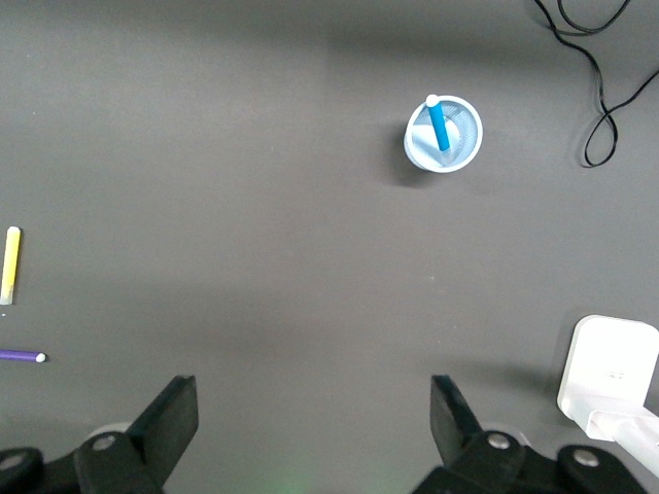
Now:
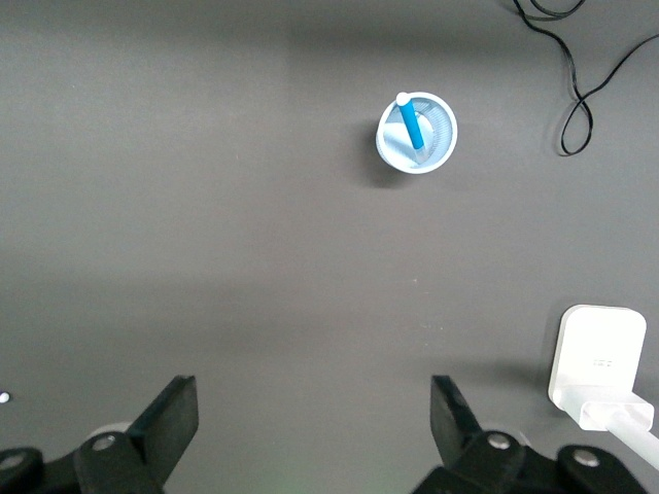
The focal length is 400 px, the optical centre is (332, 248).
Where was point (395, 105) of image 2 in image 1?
[425, 106]
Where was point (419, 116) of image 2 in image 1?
[447, 120]
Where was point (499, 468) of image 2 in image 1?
on the gripper
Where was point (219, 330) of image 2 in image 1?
[241, 311]
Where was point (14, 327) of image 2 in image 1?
[55, 293]
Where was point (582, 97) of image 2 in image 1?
[608, 111]
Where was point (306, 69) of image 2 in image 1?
[343, 70]
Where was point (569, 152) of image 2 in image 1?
[592, 164]
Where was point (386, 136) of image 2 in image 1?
[414, 137]
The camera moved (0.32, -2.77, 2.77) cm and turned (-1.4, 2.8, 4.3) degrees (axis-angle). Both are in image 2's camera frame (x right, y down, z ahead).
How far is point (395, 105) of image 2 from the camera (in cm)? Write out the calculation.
Same point in image 1: (425, 106)
Lens distortion: small
Without the rotation = (425, 106) rotated by (1.4, -2.8, -4.3) degrees = (394, 90)
Shift in y = 90 - 105 = -15 px
Pixels from centre = 90 - 248 = -158 px
Depth = (focal length * move down - pixels from centre * move ahead) / shift = (400 * (-2.77) - (-158) * 2.77) / (-15) = (-1108 - (-437.66)) / (-15) = -670.34 / (-15) = 44.7 cm
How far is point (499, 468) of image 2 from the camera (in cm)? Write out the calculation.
Same point in image 1: it moves with the camera, so can't triangulate
Depth ~ 9.2 cm
